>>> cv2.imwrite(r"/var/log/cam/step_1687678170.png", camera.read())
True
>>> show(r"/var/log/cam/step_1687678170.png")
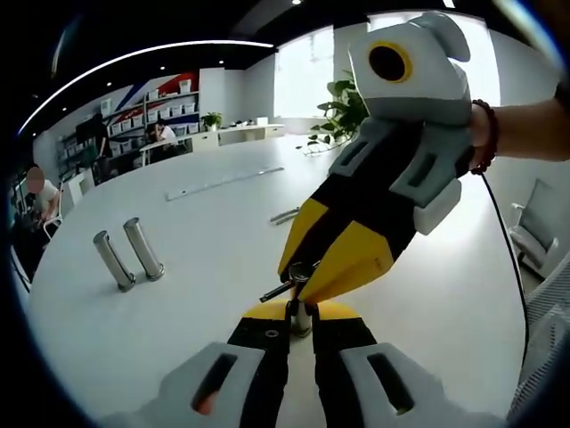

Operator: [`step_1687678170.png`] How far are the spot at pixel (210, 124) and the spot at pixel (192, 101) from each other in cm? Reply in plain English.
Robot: Straight line: 227.8 cm.
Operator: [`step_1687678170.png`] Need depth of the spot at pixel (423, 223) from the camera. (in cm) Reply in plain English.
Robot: Maybe 7.2 cm.
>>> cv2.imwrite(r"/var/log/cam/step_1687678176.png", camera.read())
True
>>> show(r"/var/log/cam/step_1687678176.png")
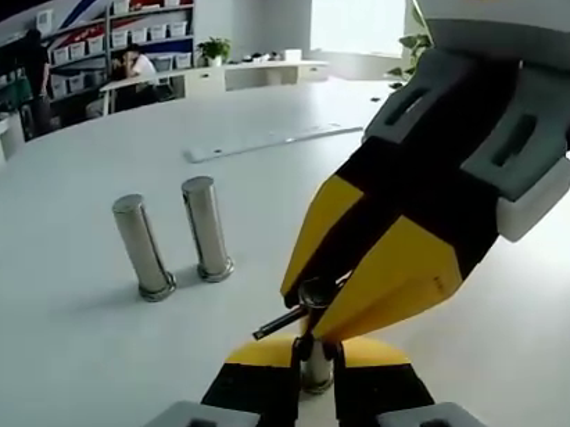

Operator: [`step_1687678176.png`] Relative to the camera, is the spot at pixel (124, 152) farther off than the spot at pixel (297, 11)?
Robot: no
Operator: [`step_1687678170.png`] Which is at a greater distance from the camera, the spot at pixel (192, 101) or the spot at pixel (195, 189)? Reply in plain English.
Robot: The more distant is the spot at pixel (192, 101).
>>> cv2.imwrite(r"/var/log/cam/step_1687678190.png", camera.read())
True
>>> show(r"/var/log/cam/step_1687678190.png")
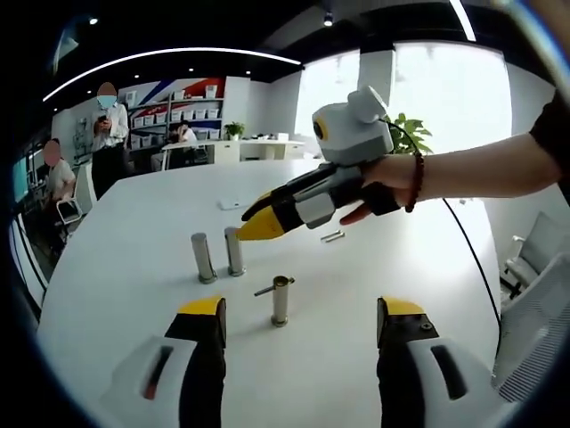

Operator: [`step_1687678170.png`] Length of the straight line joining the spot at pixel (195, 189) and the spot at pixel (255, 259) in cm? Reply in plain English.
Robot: My estimate is 26.3 cm.
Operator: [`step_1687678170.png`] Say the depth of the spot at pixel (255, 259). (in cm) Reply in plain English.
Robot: I'd estimate 19.2 cm.
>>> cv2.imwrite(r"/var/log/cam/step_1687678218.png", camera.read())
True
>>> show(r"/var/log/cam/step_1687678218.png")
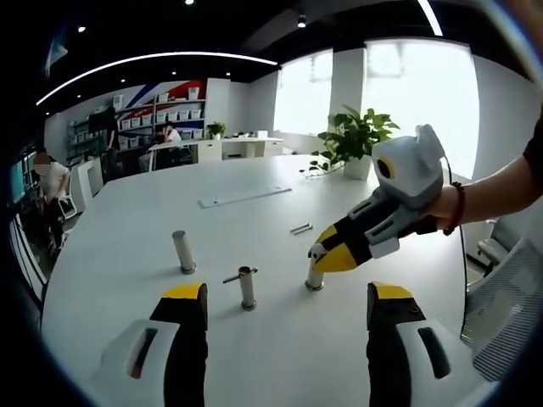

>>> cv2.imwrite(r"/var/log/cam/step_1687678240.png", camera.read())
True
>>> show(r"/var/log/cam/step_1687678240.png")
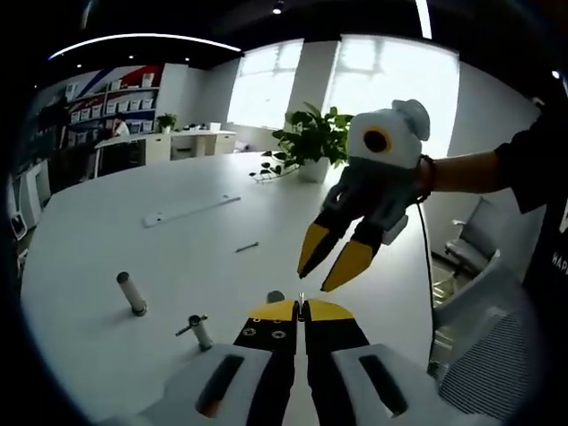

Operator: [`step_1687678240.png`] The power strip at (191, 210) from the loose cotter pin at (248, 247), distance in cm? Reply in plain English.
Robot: roughly 20.5 cm
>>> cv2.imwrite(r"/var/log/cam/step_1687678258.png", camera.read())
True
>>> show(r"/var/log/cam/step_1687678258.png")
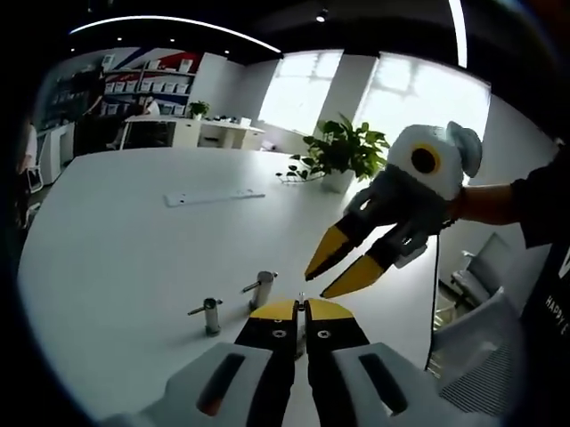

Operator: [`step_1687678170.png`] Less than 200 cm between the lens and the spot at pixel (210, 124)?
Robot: no
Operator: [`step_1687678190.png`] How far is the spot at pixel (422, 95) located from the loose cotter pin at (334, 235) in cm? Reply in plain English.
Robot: approx 276.5 cm
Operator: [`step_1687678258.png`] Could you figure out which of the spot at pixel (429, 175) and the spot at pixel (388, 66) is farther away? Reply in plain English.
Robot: That would be the spot at pixel (388, 66).
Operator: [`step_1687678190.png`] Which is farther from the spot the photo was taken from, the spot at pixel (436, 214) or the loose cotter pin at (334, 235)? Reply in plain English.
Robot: My answer is the spot at pixel (436, 214).
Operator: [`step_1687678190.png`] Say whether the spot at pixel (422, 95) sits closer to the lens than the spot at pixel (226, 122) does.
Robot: yes
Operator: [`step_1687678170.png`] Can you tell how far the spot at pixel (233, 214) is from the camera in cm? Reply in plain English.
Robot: It's 27.3 cm away.
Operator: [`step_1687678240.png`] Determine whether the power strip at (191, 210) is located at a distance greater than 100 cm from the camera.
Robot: no
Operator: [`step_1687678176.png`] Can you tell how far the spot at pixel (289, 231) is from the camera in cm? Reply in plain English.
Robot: It's 23.6 cm away.
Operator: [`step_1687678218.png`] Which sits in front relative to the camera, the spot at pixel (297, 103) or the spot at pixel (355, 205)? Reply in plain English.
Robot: Going with the spot at pixel (355, 205).
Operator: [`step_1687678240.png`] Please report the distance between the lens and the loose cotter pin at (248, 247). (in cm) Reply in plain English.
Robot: Maybe 36.8 cm.
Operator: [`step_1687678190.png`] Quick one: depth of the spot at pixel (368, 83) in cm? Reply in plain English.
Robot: I'd say 230.1 cm.
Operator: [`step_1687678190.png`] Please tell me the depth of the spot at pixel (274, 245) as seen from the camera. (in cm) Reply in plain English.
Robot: It's about 31.4 cm away.
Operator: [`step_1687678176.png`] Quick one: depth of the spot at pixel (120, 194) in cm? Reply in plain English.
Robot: About 29.6 cm from the camera.
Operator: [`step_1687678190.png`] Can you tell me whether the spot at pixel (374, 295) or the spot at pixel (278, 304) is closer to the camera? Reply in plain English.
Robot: The spot at pixel (278, 304) is closest.
